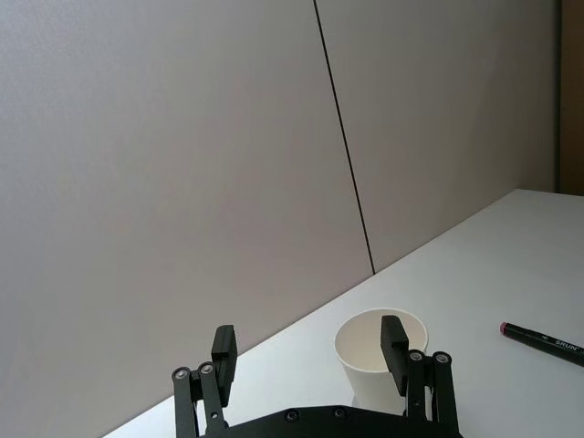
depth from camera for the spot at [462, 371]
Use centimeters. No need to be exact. ~41 cm.
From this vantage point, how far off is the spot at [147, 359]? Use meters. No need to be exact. ~0.47 m.
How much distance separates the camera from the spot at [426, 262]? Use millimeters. ~637 mm.
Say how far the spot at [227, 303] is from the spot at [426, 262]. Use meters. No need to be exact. ~0.35 m.
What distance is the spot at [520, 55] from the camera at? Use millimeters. ~717 mm.
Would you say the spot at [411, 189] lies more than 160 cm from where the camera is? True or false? False.
